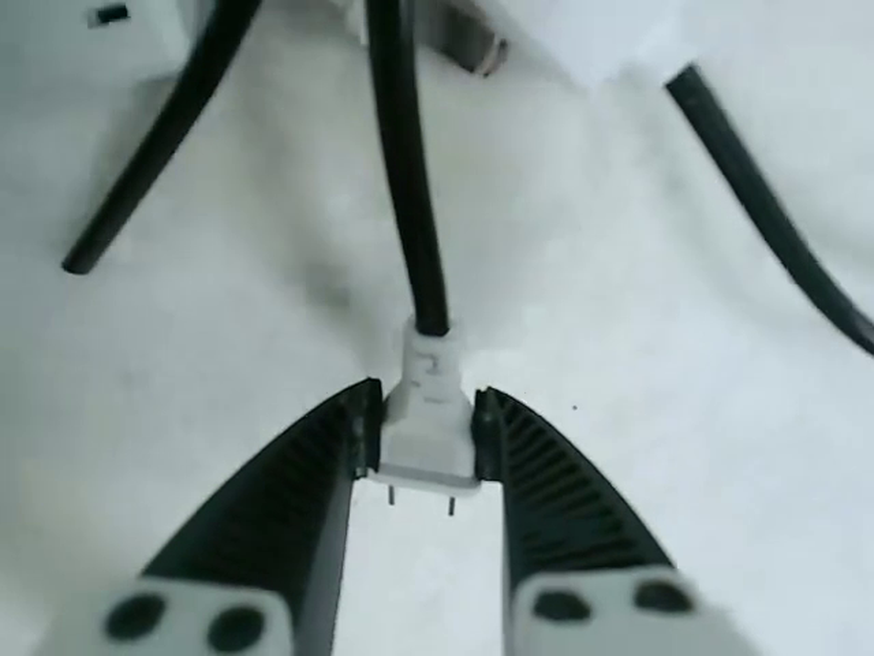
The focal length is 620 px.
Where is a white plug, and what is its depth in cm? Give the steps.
Position in the image: (426, 443)
Endpoints: (423, 488), (453, 329)
Size in the image = √((453 − 423)² + (488 − 329)²) = 162 px
Physical size ≈ 3.1 cm
Depth = focal length × physical size / size in the image = 620 × 3.1 / 162 = 11.9 cm
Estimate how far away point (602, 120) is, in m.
0.109
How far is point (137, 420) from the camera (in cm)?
14.7
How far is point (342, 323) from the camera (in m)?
0.132
